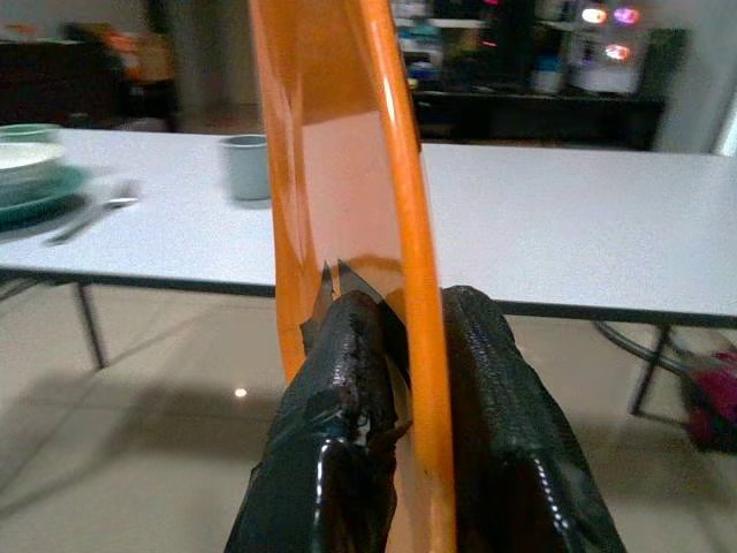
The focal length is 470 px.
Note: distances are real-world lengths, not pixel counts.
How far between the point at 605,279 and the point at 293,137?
406mm

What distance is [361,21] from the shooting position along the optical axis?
0.065 meters

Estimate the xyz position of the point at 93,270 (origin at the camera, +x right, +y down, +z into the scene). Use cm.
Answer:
(-26.7, -0.1, 45.3)

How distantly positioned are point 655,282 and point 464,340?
46.5 cm

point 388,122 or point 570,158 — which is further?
point 570,158

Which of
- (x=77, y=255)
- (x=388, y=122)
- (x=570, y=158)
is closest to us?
(x=388, y=122)

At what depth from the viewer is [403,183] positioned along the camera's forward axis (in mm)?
63

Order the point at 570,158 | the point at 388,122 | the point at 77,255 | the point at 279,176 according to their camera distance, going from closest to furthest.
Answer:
the point at 388,122 < the point at 279,176 < the point at 77,255 < the point at 570,158

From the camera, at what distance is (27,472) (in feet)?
3.380

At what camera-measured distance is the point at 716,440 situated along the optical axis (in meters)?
1.076

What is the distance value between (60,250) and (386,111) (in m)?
0.536

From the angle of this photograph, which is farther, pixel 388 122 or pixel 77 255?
pixel 77 255

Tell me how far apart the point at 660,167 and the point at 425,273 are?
3.363ft

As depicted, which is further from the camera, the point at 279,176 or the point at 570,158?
the point at 570,158

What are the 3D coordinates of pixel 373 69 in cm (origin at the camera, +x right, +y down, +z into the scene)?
(0.1, -2.8, 6.4)

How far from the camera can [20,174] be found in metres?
0.559

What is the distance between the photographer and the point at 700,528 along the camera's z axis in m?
0.930

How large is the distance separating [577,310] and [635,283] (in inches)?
3.08

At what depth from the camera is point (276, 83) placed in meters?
0.148

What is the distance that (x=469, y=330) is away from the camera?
0.240 ft

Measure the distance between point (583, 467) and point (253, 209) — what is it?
22.99 inches

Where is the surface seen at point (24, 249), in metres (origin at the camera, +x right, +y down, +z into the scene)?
(-0.368, -0.024, 0.498)

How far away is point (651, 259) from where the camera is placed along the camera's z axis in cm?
50.0
